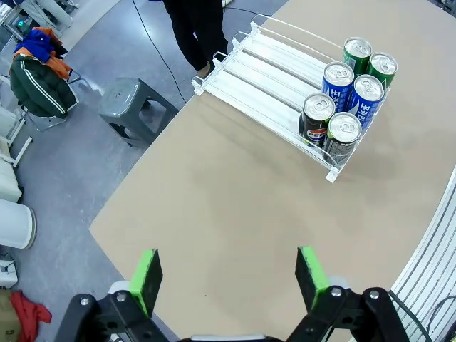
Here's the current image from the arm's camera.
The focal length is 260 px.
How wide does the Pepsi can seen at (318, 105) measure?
Around 1.8 in
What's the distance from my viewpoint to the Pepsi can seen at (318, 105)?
Around 15.1 in
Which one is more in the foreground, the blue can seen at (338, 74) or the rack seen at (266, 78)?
The blue can
